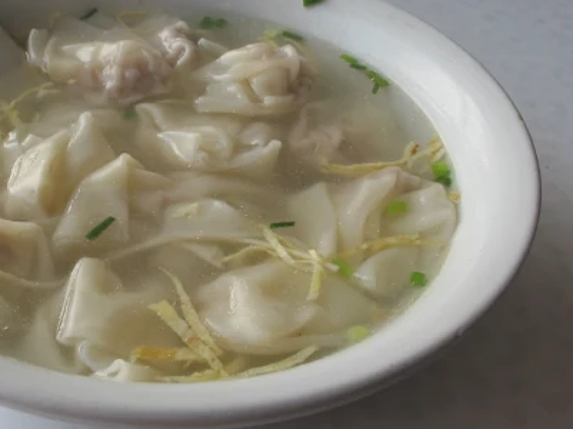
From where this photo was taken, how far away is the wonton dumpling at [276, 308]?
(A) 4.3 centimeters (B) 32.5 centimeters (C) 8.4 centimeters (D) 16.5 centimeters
B
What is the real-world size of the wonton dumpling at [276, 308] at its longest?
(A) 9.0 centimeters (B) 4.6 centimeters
B
